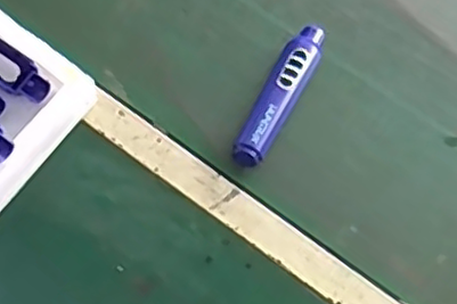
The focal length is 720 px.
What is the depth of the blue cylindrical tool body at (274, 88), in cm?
72.1
